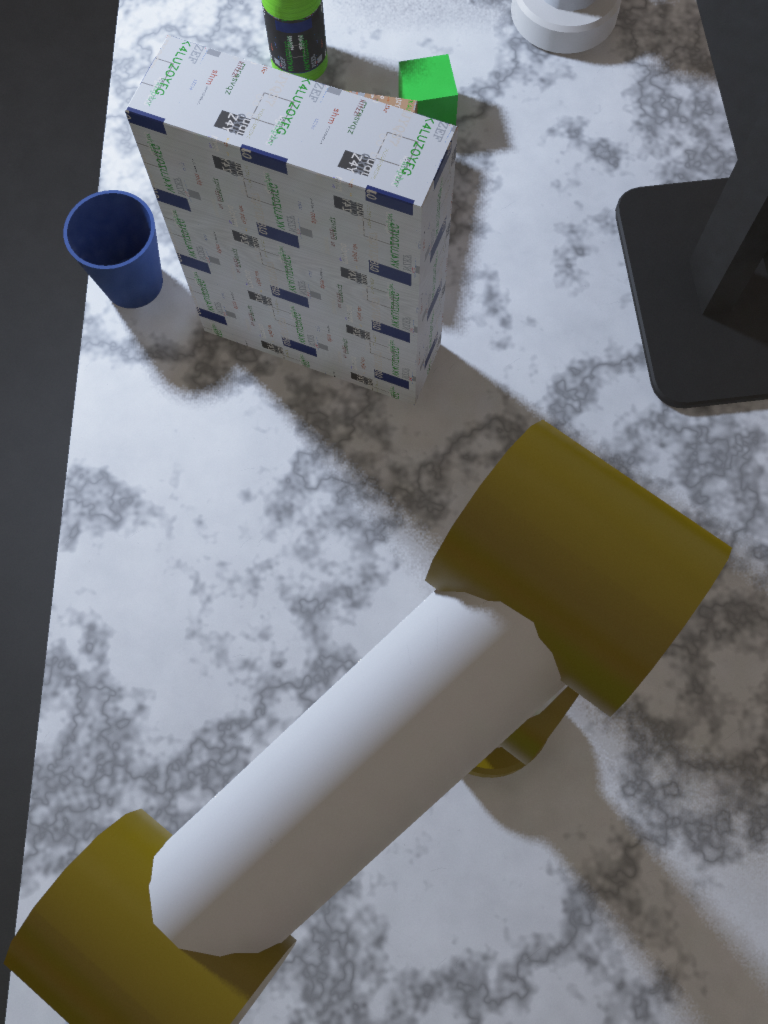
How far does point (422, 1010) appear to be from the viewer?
0.76 meters

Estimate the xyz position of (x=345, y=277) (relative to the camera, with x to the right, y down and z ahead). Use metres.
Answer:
(-0.027, -0.167, 0.752)

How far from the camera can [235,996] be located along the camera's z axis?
350 millimetres

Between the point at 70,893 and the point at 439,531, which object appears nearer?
the point at 70,893

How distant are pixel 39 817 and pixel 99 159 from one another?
5.128 feet

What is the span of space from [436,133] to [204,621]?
0.42 metres

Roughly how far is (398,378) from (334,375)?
0.07 m

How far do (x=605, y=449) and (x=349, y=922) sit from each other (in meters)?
0.43

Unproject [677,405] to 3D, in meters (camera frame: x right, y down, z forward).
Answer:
(0.250, -0.091, 0.901)

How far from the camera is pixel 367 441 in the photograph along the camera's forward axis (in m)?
0.90

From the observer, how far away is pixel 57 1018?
764 mm

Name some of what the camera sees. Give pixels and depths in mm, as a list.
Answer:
- cube (430, 87): 961 mm
- box (301, 213): 695 mm

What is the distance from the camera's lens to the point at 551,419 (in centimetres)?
90.6

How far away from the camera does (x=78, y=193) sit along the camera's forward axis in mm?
2019

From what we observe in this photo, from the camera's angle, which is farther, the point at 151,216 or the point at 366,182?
the point at 151,216

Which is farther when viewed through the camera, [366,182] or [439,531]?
[439,531]

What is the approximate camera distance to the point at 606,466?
354 millimetres

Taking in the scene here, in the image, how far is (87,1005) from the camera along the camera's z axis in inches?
13.89
